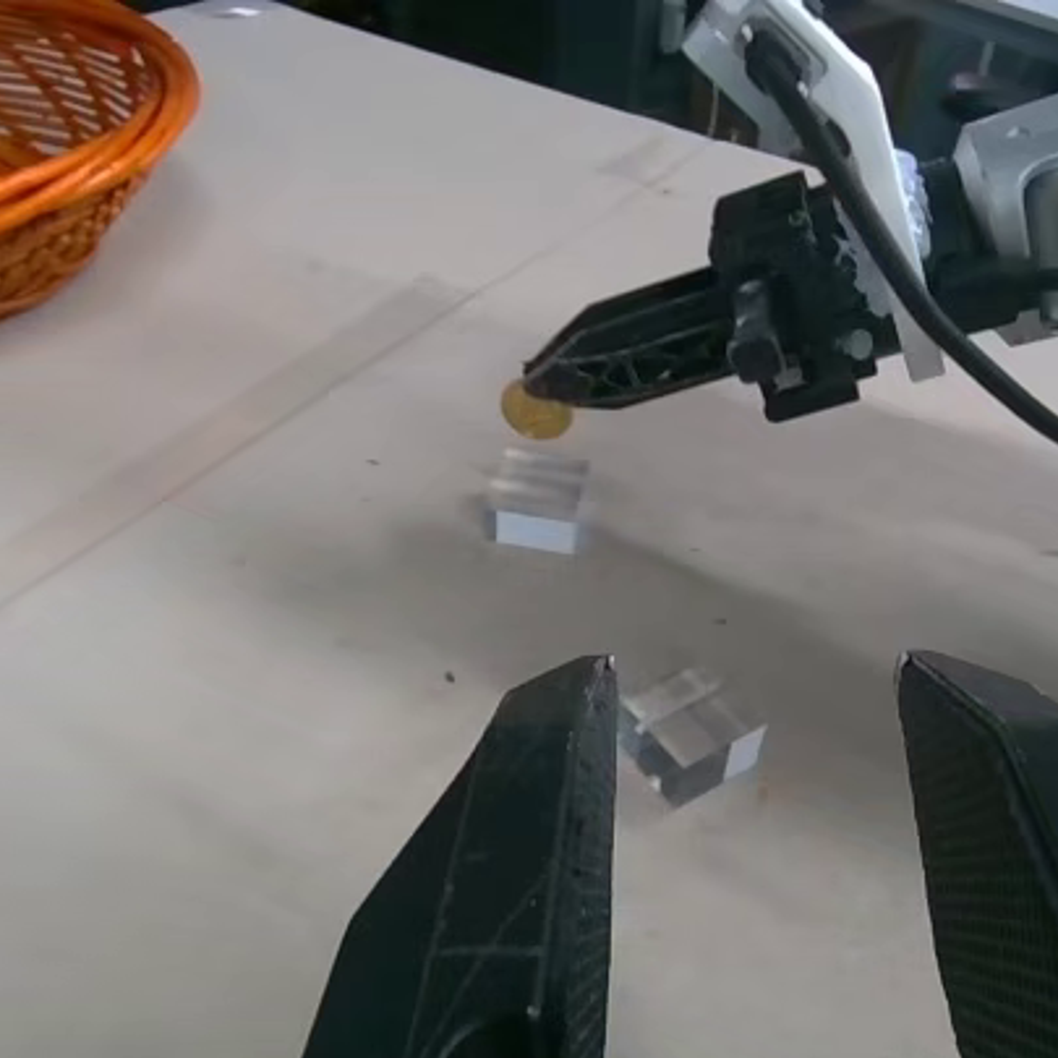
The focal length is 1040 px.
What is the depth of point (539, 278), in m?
0.466
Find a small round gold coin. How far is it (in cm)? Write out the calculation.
Position in the image: (534, 408)
Edges: (501, 397), (566, 432)
Apparent span = √((566 − 501)² + (432 − 397)²) = 74 px
Actual span ≈ 2.3 cm
Depth = focal length × actual span ÷ apparent span = 1040 × 2.3 ÷ 74 = 32.3 cm
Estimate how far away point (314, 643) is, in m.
0.290
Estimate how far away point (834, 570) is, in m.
0.342
